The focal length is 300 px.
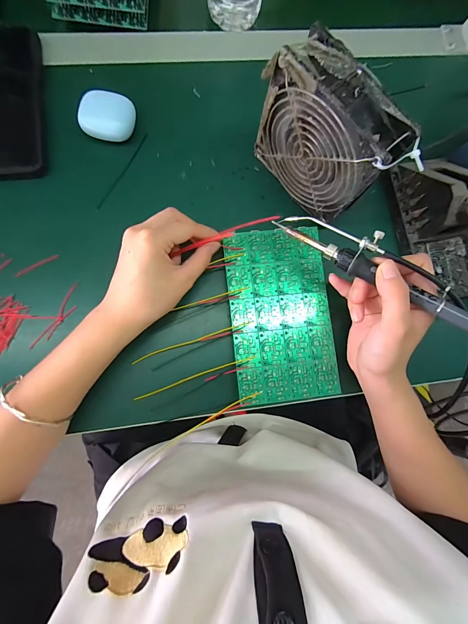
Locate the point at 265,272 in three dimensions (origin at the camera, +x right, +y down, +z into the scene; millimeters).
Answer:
(33, -41, 307)

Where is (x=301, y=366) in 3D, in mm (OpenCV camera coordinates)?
(68, 55, 297)

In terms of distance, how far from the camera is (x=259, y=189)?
328 millimetres

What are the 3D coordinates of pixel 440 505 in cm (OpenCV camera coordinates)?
(18.7, 17.5, 26.7)

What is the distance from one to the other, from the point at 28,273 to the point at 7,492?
7.73 inches

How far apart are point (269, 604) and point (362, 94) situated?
0.338m

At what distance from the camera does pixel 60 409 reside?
245 millimetres

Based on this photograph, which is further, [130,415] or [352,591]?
[130,415]

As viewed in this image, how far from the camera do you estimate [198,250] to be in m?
0.275

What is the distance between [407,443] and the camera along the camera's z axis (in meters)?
0.278

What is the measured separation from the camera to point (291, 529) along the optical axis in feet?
0.691

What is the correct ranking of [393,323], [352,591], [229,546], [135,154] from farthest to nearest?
[135,154]
[393,323]
[229,546]
[352,591]

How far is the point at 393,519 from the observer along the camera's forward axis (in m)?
0.236

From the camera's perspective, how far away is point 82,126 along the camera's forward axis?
0.306 m

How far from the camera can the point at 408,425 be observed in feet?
0.881

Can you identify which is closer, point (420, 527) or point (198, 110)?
point (420, 527)

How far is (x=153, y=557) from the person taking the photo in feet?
0.654

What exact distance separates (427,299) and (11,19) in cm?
52.6

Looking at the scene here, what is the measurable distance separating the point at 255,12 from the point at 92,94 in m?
0.235

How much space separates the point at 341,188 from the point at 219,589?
0.311 metres

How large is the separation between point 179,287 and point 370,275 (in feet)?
0.538

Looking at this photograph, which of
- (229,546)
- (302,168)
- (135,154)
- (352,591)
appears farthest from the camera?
(135,154)
